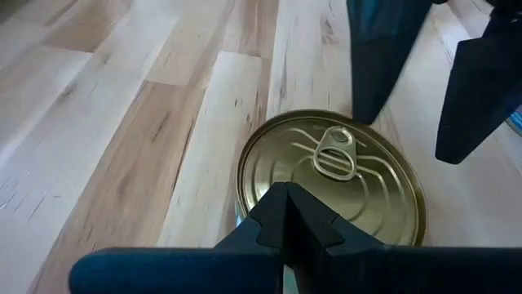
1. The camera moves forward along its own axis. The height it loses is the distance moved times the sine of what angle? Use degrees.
~53 deg
